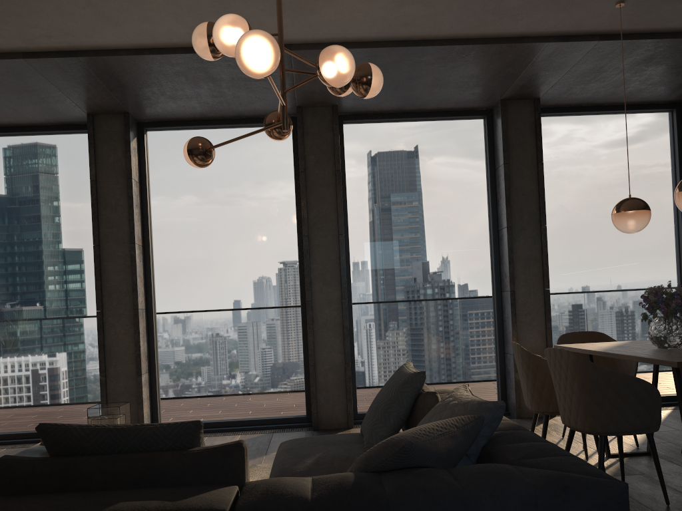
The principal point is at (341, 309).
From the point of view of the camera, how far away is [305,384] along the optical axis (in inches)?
224

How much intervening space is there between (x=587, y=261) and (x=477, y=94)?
6.48ft

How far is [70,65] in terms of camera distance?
4.35 meters

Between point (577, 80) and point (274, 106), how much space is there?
2.70 meters

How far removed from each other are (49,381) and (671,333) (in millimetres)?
5236

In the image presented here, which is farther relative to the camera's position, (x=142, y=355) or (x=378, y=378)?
(x=378, y=378)

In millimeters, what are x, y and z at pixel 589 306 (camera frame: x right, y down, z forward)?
(2469, -30, 5853)

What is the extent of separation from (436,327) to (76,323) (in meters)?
3.48

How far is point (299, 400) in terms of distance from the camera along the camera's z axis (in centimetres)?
573

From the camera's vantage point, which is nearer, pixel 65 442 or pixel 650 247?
pixel 65 442

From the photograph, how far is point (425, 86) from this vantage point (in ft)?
16.8

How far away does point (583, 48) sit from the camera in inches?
177

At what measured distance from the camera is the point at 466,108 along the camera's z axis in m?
5.74

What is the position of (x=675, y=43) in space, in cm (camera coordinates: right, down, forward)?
(255, -203, 449)

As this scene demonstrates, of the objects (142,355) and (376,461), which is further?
(142,355)

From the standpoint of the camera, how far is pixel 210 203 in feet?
18.7

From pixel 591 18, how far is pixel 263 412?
14.0ft

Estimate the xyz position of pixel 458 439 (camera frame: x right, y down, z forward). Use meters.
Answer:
(0.40, 0.44, 1.99)

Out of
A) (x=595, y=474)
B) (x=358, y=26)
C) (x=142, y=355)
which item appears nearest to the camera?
(x=595, y=474)

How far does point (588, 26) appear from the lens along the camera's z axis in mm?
4250

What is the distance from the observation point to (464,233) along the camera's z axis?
5.80 meters

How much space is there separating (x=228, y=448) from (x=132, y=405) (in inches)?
154

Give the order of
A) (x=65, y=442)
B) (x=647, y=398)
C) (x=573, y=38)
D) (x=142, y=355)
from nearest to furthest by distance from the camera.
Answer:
(x=65, y=442)
(x=647, y=398)
(x=573, y=38)
(x=142, y=355)
